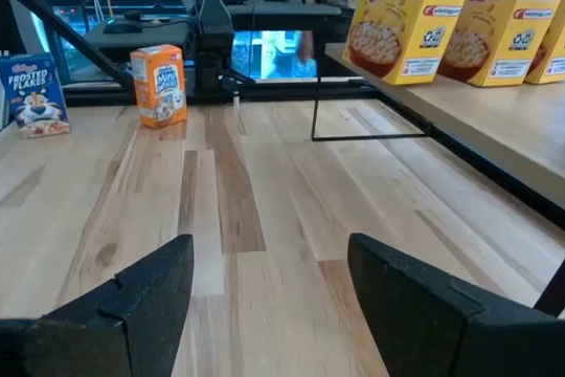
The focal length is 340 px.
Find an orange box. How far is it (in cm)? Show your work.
Pixel: (158, 85)
Edges: (155, 46), (164, 125)
Size in the image = √((164 - 155)² + (125 - 46)²) = 80 px
Physical size ≈ 12.8 cm
Depth = focal length · physical size / size in the image = 340 · 12.8 / 80 = 54.4 cm
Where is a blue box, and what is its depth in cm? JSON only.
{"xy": [34, 94], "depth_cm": 52.3}
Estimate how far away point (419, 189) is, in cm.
42.8
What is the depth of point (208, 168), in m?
0.47
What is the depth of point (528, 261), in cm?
32.0
